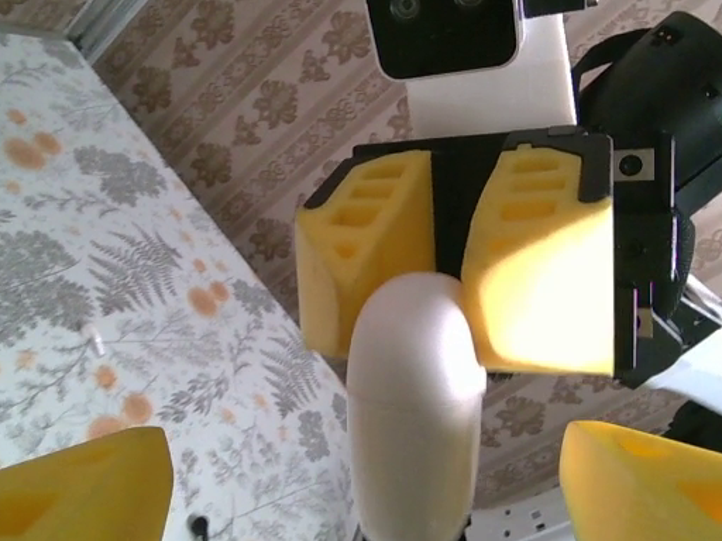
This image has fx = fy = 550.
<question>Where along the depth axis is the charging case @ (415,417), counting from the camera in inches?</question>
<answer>In camera coordinates, the charging case @ (415,417) has a depth of 3.4 in.</answer>
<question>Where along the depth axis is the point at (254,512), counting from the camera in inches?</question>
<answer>In camera coordinates, the point at (254,512) has a depth of 20.5 in.</answer>
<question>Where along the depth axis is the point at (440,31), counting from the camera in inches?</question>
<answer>In camera coordinates, the point at (440,31) has a depth of 6.0 in.</answer>
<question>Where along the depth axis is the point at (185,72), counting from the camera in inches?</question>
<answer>In camera coordinates, the point at (185,72) has a depth of 30.6 in.</answer>
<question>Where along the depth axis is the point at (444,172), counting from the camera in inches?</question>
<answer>In camera coordinates, the point at (444,172) has a depth of 6.4 in.</answer>
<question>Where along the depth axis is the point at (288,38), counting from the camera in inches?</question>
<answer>In camera coordinates, the point at (288,38) has a depth of 28.6 in.</answer>
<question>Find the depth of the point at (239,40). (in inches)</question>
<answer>In camera coordinates, the point at (239,40) has a depth of 29.3 in.</answer>
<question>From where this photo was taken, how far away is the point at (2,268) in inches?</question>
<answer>The point at (2,268) sits 17.9 in from the camera.</answer>
